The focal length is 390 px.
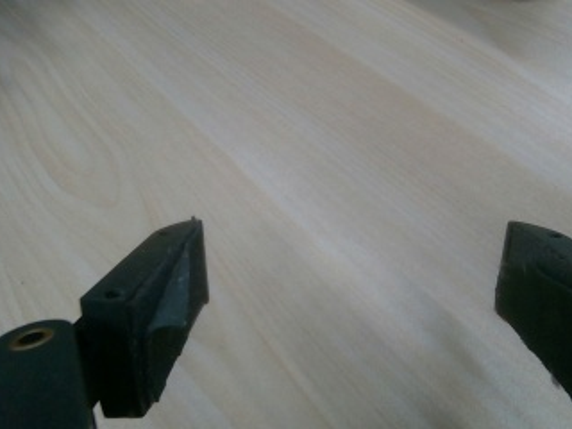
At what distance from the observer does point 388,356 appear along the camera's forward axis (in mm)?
121

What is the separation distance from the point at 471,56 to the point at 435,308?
127 mm

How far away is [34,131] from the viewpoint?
19.2cm

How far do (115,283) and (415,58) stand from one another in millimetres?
172

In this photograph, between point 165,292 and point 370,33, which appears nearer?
point 165,292

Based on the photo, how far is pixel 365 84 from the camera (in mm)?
179

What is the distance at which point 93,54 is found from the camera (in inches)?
8.45

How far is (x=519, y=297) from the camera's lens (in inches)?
3.28

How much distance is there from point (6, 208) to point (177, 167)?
7.3 centimetres

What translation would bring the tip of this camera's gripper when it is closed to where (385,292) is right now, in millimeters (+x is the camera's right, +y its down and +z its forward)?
(17, 20, 20)

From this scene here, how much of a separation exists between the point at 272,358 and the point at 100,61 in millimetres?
179

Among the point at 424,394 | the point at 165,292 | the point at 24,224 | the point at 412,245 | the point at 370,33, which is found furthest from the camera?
the point at 370,33

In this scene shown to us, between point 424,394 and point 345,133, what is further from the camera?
point 345,133

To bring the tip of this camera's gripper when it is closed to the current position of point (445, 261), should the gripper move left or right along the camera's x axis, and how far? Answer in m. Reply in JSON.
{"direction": "right", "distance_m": 0.039}

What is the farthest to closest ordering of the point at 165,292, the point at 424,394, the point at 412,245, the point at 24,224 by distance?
the point at 24,224 → the point at 412,245 → the point at 424,394 → the point at 165,292

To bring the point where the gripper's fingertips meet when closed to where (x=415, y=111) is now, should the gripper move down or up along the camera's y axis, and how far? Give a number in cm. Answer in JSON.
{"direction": "up", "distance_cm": 5.2}

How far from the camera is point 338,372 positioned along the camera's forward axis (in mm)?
121

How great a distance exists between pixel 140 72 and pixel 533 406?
0.217 meters

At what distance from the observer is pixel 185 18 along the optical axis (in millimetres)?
220

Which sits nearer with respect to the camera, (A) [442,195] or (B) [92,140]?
(A) [442,195]

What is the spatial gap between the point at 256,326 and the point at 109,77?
152 mm

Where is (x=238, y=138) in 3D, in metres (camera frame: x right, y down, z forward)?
(-0.020, -0.033, 0.173)

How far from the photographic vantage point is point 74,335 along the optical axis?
2.50 inches

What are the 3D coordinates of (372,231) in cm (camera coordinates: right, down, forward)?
(3.2, 0.6, 14.3)

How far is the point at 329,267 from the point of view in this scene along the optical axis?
138mm

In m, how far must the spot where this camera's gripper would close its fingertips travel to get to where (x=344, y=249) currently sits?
0.031

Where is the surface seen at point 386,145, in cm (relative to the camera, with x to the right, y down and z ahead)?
(4.3, -2.9, 16.1)
